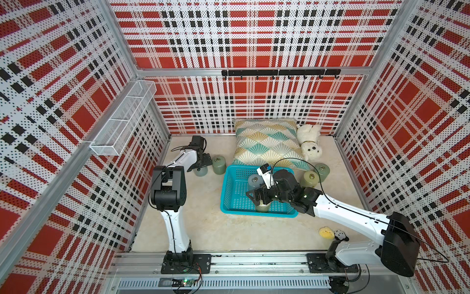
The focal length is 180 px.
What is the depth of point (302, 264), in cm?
76.0
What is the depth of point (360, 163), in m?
1.044
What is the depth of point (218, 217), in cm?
88.1
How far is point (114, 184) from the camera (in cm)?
77.8
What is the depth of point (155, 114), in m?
1.096
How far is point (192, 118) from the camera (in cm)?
119.8
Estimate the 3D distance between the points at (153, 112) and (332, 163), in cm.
112.8
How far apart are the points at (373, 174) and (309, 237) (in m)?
0.481
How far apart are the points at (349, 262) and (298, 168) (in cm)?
46.4
